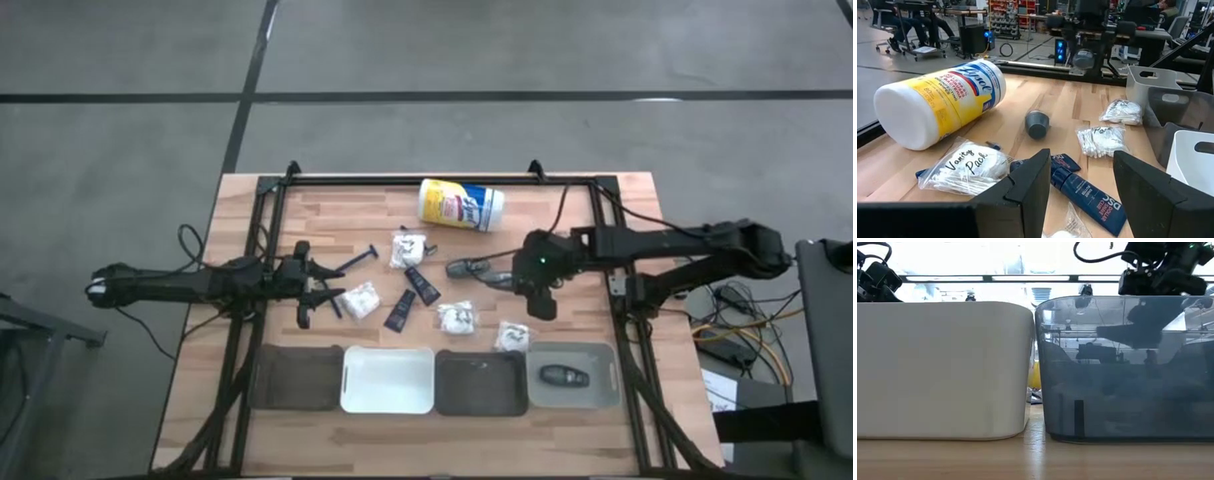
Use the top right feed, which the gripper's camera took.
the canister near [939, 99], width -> about 10.3 centimeters
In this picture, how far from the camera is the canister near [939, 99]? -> about 31.8 centimeters
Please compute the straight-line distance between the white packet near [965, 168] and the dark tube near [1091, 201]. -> about 16.4 centimeters
